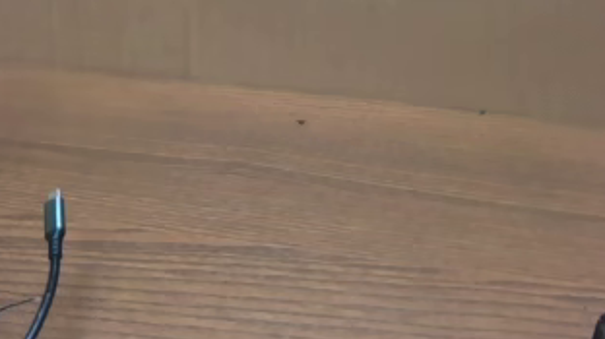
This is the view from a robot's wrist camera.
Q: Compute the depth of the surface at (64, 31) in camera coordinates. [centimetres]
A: 63.3cm
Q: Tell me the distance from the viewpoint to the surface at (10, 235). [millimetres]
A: 404mm
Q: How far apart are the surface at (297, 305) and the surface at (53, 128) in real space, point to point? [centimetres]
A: 28.8cm
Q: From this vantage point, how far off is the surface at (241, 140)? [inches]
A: 21.1in
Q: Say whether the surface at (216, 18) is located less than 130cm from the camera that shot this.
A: Yep
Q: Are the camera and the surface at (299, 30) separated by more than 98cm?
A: Nope
